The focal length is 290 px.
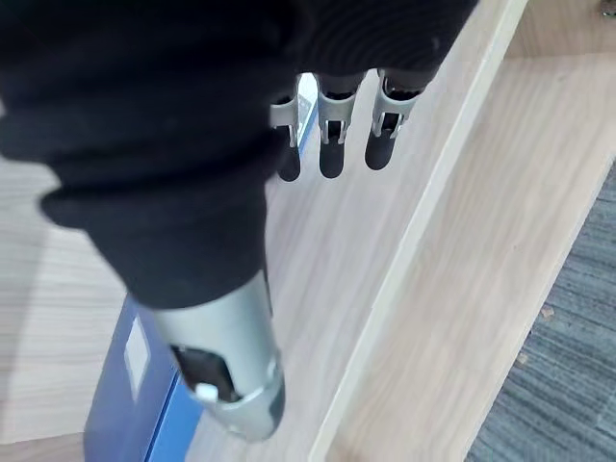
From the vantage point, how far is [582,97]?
1.389ft

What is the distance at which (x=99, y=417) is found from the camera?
1.235 ft

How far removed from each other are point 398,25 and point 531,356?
1.910 ft

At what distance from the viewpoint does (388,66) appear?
7.0cm

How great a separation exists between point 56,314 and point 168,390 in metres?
0.21

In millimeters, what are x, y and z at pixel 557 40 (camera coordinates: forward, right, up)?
(388, 352, 274)

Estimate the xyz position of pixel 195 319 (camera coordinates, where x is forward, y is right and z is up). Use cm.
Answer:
(6.0, -2.1, -1.6)

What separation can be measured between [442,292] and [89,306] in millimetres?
542

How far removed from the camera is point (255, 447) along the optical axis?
222 mm

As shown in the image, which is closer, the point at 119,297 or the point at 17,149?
the point at 17,149

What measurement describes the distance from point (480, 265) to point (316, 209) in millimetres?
392

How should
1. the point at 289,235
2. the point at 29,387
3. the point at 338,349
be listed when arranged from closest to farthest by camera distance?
the point at 338,349, the point at 289,235, the point at 29,387

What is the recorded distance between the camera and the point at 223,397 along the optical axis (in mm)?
70

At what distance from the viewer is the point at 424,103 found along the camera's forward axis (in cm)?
17.4

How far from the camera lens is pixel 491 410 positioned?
0.49 m

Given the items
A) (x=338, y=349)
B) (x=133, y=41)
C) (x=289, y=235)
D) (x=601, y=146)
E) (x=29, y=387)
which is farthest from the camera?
(x=601, y=146)

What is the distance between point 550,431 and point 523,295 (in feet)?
0.68

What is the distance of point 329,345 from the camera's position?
0.633 feet

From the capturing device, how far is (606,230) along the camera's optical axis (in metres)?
0.43

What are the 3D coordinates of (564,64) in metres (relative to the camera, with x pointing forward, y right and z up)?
(0.438, 0.407, 0.274)

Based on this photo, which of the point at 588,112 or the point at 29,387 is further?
the point at 588,112

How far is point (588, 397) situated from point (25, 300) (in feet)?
2.42

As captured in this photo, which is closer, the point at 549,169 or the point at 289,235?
the point at 289,235
